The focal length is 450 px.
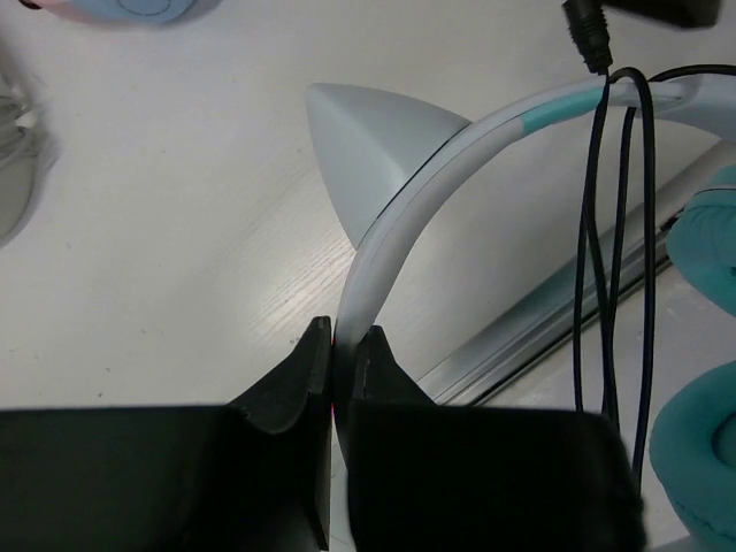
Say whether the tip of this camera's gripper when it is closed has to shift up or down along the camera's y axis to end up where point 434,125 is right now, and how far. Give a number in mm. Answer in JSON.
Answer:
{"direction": "up", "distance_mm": 60}

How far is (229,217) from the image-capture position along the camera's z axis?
348mm

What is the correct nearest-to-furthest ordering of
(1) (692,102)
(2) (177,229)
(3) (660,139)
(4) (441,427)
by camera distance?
(4) (441,427) → (1) (692,102) → (3) (660,139) → (2) (177,229)

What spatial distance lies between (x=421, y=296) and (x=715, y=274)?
0.200 m

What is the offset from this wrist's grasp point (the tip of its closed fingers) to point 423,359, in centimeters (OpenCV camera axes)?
(4.8, 4.2, 18.8)

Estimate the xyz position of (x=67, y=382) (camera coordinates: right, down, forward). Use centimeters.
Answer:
(-26.6, 9.0, 39.5)

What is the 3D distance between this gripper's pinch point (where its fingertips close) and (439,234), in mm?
188

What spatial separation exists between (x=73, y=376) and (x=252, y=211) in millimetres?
225

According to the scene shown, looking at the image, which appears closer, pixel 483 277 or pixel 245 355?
pixel 483 277

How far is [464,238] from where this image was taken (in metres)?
0.319

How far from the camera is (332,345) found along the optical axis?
0.118m

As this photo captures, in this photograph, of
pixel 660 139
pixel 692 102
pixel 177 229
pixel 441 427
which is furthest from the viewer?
pixel 177 229

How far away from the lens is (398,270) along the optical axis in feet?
0.413

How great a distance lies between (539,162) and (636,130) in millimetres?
62

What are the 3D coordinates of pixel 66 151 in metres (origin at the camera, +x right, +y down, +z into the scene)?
(-0.246, -0.105, 0.364)

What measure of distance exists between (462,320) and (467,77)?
0.168m

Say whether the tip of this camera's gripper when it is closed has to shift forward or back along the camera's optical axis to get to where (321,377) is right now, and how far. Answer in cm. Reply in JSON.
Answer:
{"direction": "back", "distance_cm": 5.6}

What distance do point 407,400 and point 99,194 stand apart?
0.374 metres

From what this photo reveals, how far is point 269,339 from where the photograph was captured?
0.356m

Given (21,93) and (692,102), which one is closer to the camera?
(692,102)

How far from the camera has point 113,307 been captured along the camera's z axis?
37.7cm

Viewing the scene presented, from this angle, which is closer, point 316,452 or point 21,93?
point 316,452

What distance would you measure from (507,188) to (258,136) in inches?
7.27

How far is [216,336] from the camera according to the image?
1.194 ft

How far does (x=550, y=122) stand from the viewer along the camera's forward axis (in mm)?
119

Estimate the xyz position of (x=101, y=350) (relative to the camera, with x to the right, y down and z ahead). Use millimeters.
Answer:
(-229, 60, 385)

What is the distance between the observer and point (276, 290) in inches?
13.75
